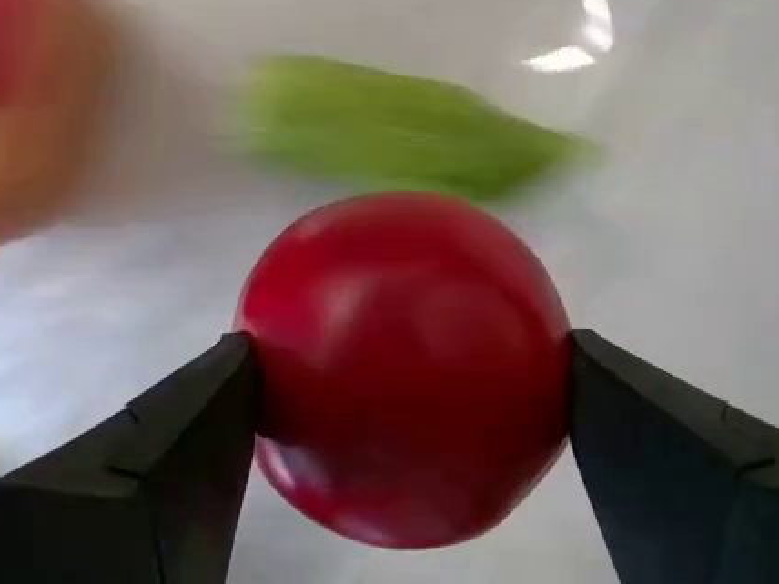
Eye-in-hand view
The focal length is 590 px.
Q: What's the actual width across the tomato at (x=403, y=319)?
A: about 51mm
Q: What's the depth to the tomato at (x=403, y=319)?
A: about 92mm
